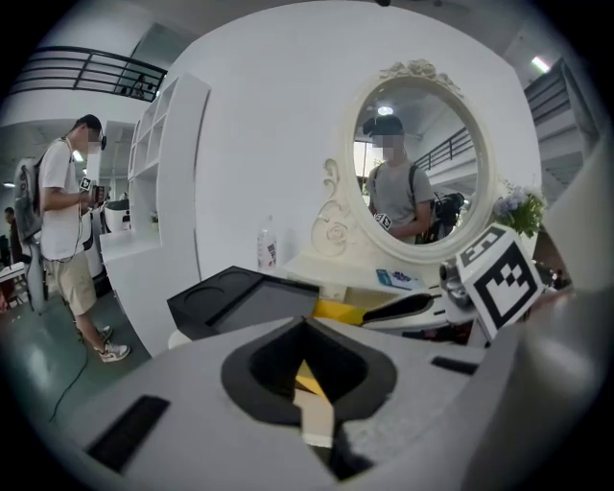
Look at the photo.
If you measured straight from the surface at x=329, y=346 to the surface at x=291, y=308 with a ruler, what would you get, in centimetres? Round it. Approximately 21 cm
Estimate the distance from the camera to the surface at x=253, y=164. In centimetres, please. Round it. Approximately 61 cm
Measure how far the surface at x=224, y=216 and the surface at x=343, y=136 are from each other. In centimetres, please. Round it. Approximately 70 cm
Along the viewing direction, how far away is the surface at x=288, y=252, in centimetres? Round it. Approximately 64 cm
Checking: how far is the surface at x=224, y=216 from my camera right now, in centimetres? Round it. Approximately 74 cm
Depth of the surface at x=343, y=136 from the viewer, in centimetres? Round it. Approximately 36 cm
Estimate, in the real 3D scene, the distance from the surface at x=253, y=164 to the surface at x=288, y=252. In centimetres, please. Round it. Approximately 45 cm
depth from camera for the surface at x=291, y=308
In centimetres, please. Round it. Approximately 27 cm
